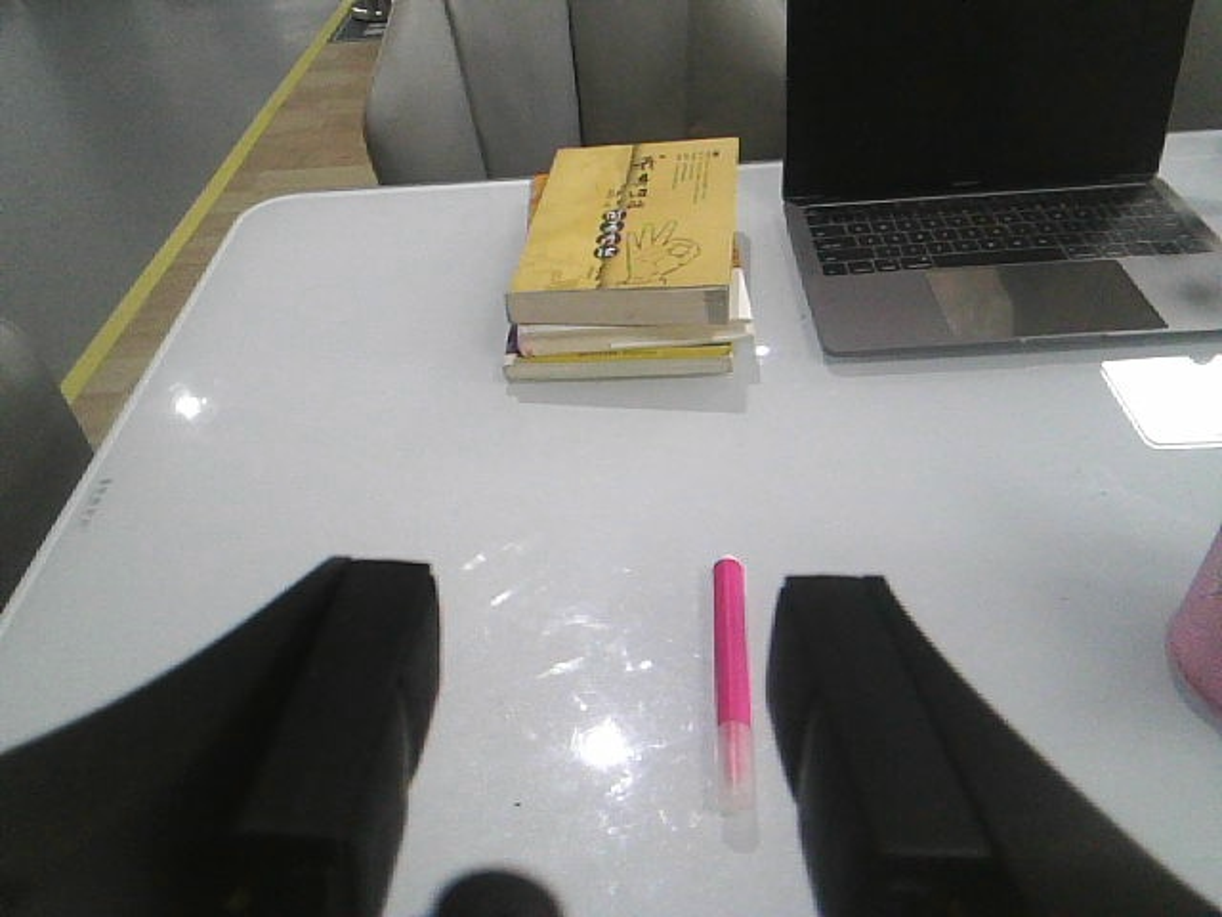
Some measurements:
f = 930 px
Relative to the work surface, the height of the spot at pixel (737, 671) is 0.017 m.
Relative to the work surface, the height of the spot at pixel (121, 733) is 0.326 m.
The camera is 0.390 m above the work surface.
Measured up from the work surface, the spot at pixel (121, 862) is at 0.330 m.
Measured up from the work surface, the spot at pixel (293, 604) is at 0.314 m.
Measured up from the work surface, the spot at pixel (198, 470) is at 0.000 m.
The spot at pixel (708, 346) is 0.018 m above the work surface.
